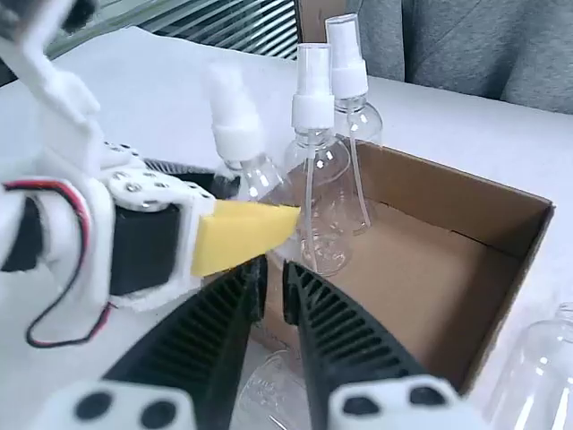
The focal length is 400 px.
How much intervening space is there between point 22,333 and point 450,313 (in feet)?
0.968

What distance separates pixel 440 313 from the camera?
269 mm

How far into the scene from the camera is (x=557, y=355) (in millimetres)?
242

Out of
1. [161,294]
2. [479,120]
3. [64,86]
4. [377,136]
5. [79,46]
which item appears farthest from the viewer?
[79,46]

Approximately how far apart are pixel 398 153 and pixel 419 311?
109mm

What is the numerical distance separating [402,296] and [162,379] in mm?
222

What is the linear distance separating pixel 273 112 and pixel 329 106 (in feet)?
0.948

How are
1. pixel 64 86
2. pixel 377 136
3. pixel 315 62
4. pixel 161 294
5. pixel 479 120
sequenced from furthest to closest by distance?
pixel 479 120
pixel 377 136
pixel 315 62
pixel 161 294
pixel 64 86

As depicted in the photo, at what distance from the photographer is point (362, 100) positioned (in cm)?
25.0

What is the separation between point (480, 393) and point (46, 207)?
0.764 ft

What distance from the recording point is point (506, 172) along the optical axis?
37.5 cm

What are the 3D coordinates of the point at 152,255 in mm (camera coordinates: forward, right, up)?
(138, -48, -14)

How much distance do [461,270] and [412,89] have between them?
0.295 meters

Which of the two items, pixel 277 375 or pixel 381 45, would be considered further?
pixel 381 45

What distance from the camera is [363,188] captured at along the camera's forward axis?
0.303 metres

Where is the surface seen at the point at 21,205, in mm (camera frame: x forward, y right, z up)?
(125, -84, 3)

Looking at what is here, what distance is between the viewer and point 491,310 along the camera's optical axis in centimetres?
26.6

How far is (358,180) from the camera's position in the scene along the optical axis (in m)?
0.292

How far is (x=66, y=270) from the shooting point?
0.134 metres

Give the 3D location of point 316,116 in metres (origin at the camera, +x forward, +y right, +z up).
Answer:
(0.215, 0.011, 0.052)

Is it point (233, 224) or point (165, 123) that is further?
point (165, 123)

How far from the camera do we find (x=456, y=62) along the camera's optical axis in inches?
18.68

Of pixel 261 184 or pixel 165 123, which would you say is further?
pixel 165 123
